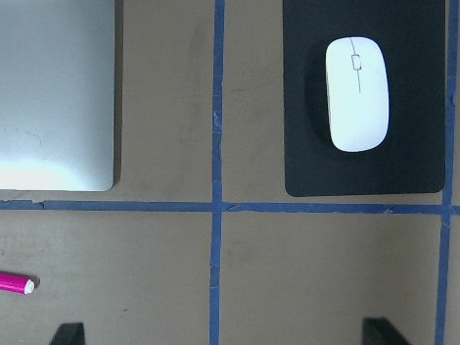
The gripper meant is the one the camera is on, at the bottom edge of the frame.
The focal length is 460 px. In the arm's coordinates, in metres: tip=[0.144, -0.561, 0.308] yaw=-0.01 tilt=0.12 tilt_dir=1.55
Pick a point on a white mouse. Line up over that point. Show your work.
White mouse: pixel (357, 95)
Where the gripper would land: (200, 224)
Gap right in the image ≈ 0.155 m
Gap up in the image ≈ 0.125 m
Image right, in the arm's axes = (cos(yaw), sin(yaw)) = (cos(-0.01), sin(-0.01)) = (1.000, -0.010)
Image up, in the arm's axes = (-sin(yaw), cos(yaw)) = (0.010, 1.000)
Move = gap right * image right + gap up * image up = 0.155 * (1.000, -0.010) + 0.125 * (0.010, 1.000) = (0.156, 0.123) m
New position = tip + move = (0.144, -0.561) + (0.156, 0.123) = (0.300, -0.438) m
Distance to move = sqrt(0.156^2 + 0.123^2) = 0.199 m
Lined up to begin with (within 0.02 m)? 0.199 >= 0.02, so no
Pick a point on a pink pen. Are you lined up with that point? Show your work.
Pink pen: pixel (21, 284)
Where the gripper would land: (200, 224)
Gap right in the image ≈ -0.186 m
Gap up in the image ≈ -0.057 m
Image right, in the arm's axes = (cos(yaw), sin(yaw)) = (cos(-0.01), sin(-0.01)) = (1.000, -0.010)
Image up, in the arm's axes = (-sin(yaw), cos(yaw)) = (0.010, 1.000)
Move = gap right * image right + gap up * image up = -0.186 * (1.000, -0.010) + (-0.057) * (0.010, 1.000) = (-0.187, -0.055) m
New position = tip + move = (0.144, -0.561) + (-0.187, -0.055) = (-0.043, -0.616) m
Distance to move = sqrt((-0.187)^2 + (-0.055)^2) = 0.195 m
Lined up (within 0.02 m)? 0.195 >= 0.02, so no
